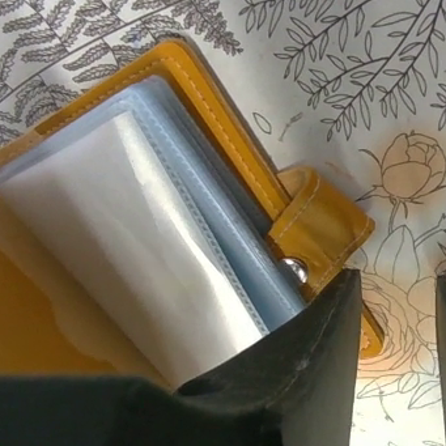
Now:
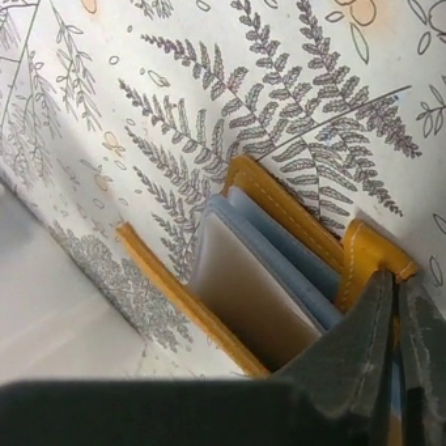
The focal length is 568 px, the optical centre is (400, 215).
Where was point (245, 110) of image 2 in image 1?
[27, 9]
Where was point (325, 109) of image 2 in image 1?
[134, 6]
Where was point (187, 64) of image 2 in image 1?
out of view
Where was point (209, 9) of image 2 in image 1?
out of view
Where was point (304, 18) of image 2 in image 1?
out of view
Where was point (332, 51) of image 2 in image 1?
out of view
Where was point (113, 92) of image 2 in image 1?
out of view
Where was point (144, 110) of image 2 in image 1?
out of view
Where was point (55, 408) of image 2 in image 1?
on the gripper
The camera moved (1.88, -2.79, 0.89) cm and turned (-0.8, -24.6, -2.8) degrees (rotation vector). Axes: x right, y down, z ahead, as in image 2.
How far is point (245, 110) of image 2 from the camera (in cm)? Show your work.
Match in image 1: (27, 9)
Lens distortion: too large to triangulate
Depth by eye ≈ 15.7 cm
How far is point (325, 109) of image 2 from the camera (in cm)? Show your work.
Match in image 1: (134, 6)
Lens distortion: small
Without the rotation = (134, 6) rotated by (0.8, 24.6, 2.8) degrees = (404, 11)
Disparity in y = 11 − 109 = -98 px
Pixels from centre = 11 − 215 = -204 px
Depth = (focal length × move down − pixels from centre × move ahead) ÷ disparity = (568 × (-2.79) − (-204) × 0.89) ÷ (-98) = (-1584.72 − (-181.56)) ÷ (-98) = -1403.16 ÷ (-98) = 14.3 cm
